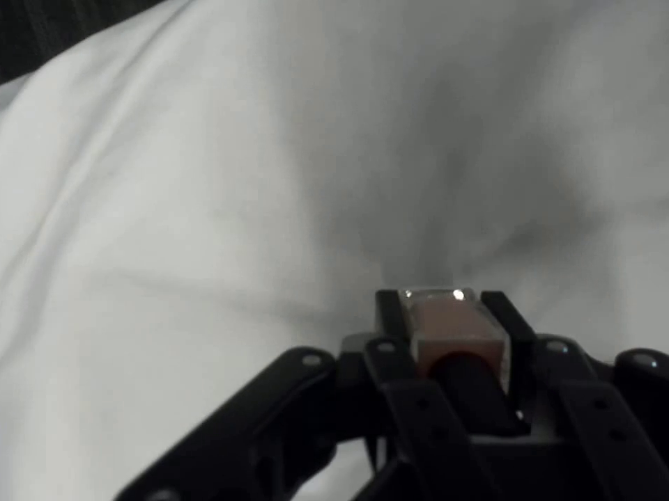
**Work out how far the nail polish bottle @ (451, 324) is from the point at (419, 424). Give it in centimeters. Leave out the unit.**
5.6

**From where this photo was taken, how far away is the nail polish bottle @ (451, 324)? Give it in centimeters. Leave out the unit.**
14.3

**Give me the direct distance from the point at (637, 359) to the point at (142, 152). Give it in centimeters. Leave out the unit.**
19.6

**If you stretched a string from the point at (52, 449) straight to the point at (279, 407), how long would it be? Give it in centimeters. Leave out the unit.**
20.4

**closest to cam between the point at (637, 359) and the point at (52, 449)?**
point at (637, 359)

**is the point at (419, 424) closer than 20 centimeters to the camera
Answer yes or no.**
Yes.

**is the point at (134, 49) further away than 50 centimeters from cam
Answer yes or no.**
No.

